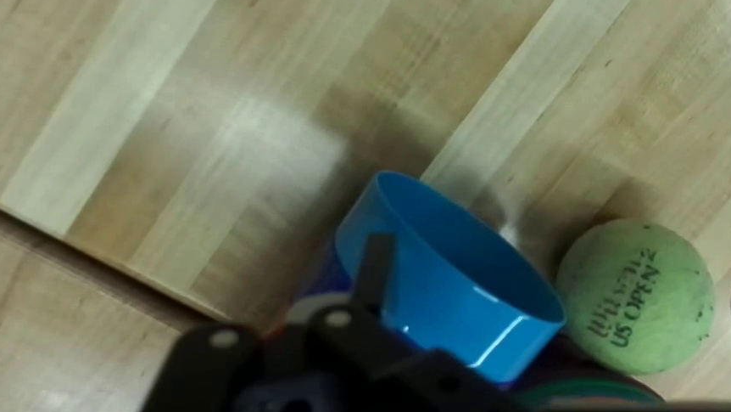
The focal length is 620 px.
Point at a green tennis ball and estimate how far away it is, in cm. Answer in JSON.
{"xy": [635, 282], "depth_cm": 24.7}
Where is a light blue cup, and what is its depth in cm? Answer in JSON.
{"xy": [473, 305], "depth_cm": 19.2}
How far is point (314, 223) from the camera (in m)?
0.268
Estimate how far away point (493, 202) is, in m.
0.279
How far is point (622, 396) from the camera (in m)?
0.264
